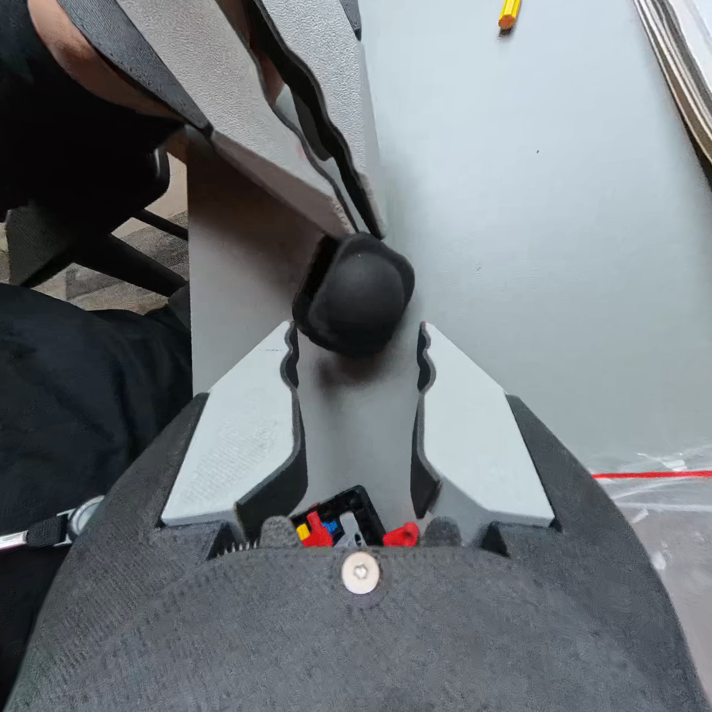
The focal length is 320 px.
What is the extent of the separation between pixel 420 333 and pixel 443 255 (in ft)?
0.171

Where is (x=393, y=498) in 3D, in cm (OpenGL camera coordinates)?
(1.9, -6.9, -15.4)

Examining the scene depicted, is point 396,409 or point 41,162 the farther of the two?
point 41,162

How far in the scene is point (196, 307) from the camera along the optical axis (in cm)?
21.4

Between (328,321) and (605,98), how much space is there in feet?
0.492

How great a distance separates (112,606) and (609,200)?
192 mm

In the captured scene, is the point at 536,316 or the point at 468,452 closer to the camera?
the point at 468,452

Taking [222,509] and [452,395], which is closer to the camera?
[222,509]

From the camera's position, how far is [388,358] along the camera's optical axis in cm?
16.0

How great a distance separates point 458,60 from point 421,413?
181 millimetres

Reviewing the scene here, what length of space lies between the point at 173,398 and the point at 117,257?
8.93 inches

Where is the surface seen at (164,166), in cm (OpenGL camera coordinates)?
(-16.8, 16.8, -28.2)

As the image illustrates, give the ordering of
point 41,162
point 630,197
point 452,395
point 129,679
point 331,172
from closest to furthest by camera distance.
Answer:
1. point 129,679
2. point 452,395
3. point 630,197
4. point 331,172
5. point 41,162

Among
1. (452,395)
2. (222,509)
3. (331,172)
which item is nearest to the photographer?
(222,509)

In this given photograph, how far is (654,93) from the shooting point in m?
0.125

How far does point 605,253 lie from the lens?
12.8 centimetres

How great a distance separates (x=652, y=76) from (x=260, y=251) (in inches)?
7.80

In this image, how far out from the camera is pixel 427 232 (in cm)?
15.7

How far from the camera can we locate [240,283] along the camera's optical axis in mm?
201

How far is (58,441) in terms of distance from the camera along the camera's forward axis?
225 mm

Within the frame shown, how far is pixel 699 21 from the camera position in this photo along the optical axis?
0.115 metres

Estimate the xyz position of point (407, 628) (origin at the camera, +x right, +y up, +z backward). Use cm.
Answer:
(0.7, -3.8, -4.4)

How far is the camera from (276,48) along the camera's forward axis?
0.109 metres
